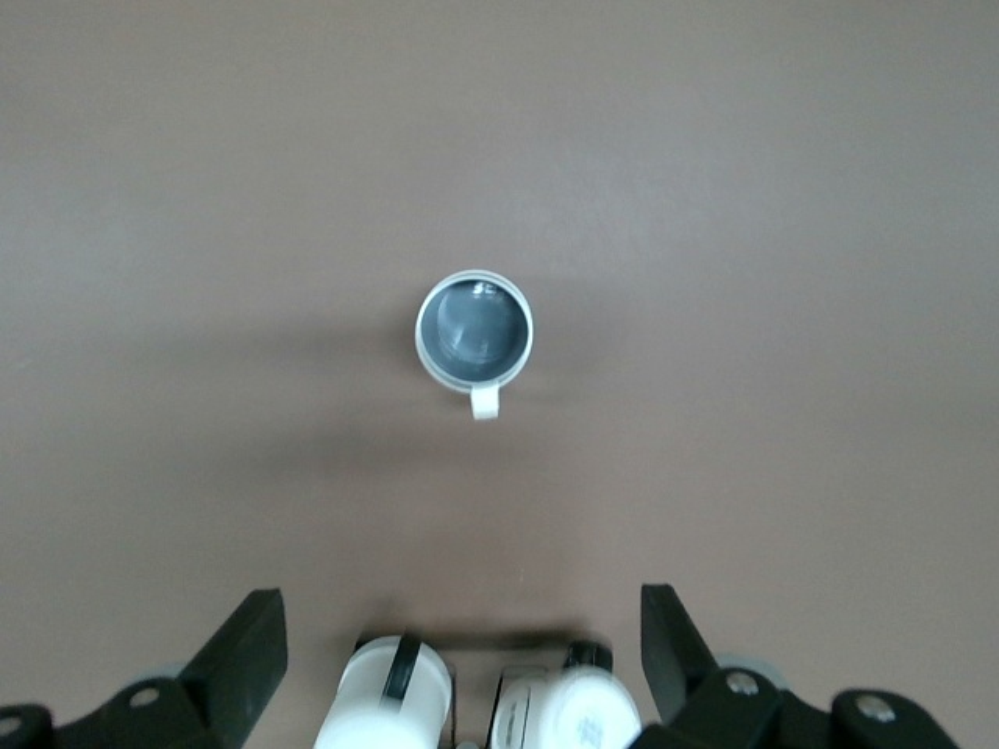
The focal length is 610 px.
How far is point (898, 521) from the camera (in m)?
0.542
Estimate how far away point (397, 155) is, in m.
0.492
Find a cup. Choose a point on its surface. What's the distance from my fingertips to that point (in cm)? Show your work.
Where the fingertips would meet: at (463, 596), depth ≈ 16.4 cm
Cup: at (473, 320), depth ≈ 49.6 cm
Ahead = object depth - fingertip depth = 49.6 - 16.4 = 33.2 cm
Right of the fingertips ≈ -1.4 cm
Down from the fingertips ≈ -10.6 cm
Distance = √(ahead² + right² + down²) = √(33.2² + (-1.4)² + (-10.6)²) = 34.9 cm
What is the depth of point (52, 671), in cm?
58.4
